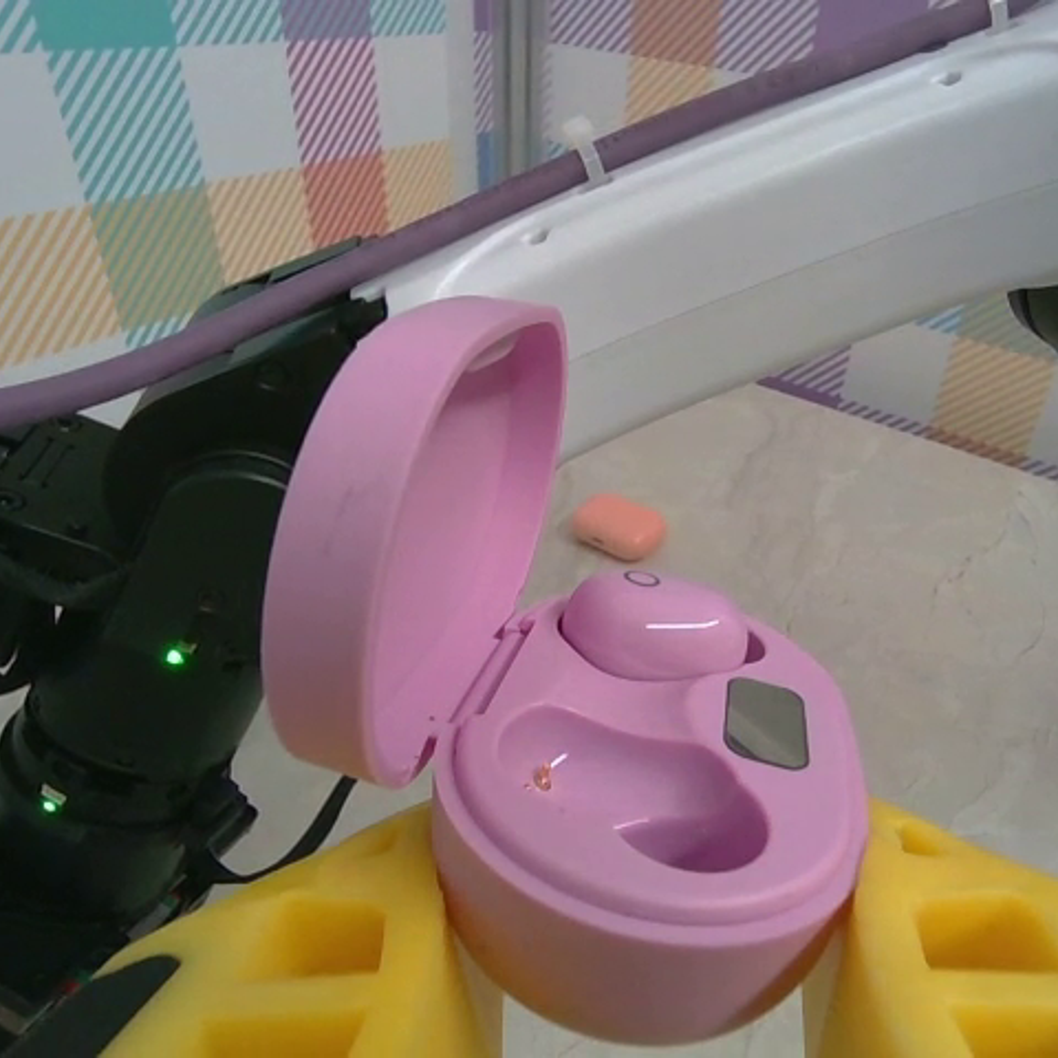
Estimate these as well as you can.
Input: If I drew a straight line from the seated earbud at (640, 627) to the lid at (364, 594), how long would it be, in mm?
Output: 40
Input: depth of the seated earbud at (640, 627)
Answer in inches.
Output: 3.6
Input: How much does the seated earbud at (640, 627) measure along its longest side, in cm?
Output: 2.1
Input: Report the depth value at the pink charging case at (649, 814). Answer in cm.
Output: 7.6
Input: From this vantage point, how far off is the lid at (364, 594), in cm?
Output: 5.6
